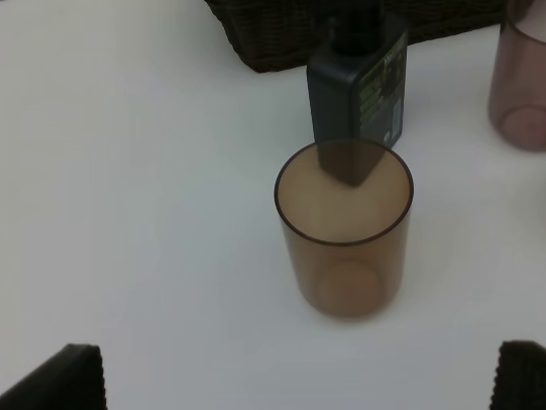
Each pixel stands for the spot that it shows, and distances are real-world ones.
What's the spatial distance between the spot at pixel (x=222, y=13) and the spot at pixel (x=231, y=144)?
Approximately 9.9 cm.
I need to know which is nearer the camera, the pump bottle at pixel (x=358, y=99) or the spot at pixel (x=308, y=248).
The spot at pixel (x=308, y=248).
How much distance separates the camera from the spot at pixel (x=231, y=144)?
Approximately 48.0 cm.
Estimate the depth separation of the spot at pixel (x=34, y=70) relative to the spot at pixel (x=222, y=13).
Approximately 9.9 cm.
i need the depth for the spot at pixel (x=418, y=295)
Approximately 38.1 cm.
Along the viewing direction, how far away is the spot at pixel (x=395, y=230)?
Approximately 31.1 cm.
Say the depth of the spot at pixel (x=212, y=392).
Approximately 36.4 cm.
